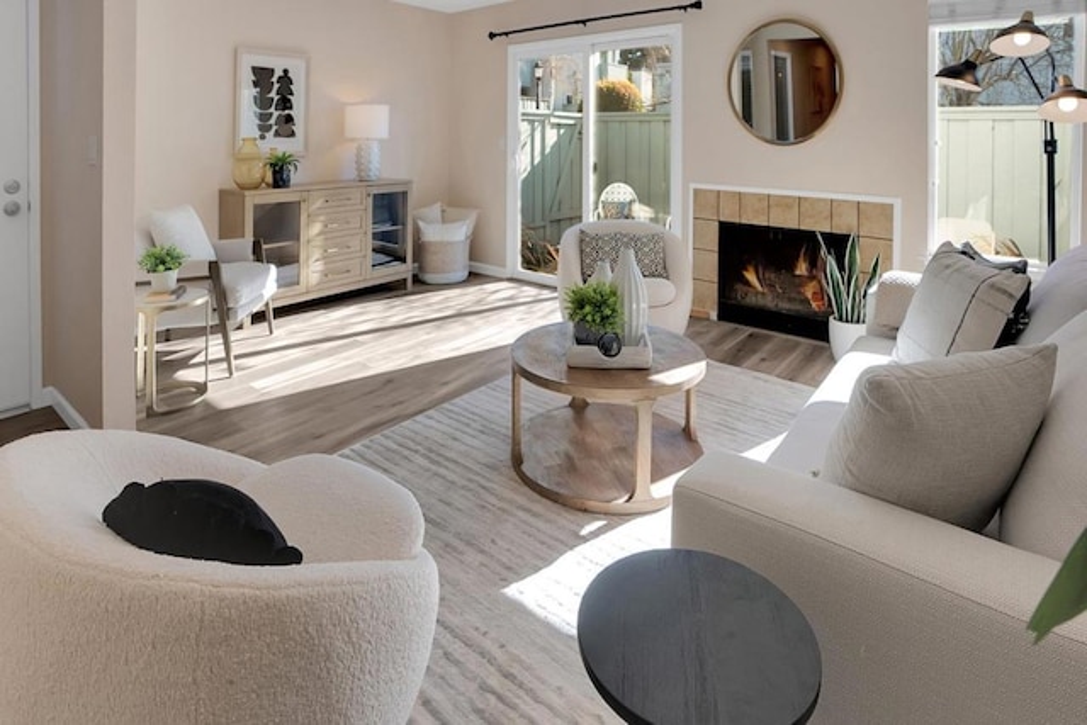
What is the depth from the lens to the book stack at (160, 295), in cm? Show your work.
Edges: (139, 300), (186, 293)
Real size across the line of sight ≈ 22.5 cm
Size in the image = √((186 − 139)² + (300 − 293)²) = 48 px
Focal length ≈ 720 px
Distance = focal length × real size / size in the image = 720 × 22.5 / 48 = 337.5 cm
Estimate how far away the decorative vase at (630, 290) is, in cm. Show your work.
Edges: (624, 247), (639, 346)
Real size across the line of sight ≈ 37.9 cm
Size in the image = √((639 − 624)² + (346 − 247)²) = 100 px
Distance = focal length × real size / size in the image = 720 × 37.9 / 100 = 272.9 cm
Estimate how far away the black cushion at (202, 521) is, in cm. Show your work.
Edges: (104, 524), (299, 549)
Real size across the line of sight ≈ 26.3 cm
Size in the image = √((299 − 104)² + (549 − 524)²) = 197 px
Distance = focal length × real size / size in the image = 720 × 26.3 / 197 = 96.1 cm
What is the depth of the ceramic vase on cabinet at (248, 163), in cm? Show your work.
Edges: (248, 137), (248, 190)
Real size across the line of sight ≈ 38.1 cm
Size in the image = 190 − 137 = 53 px
Distance = focal length × real size / size in the image = 720 × 38.1 / 53 = 517.6 cm
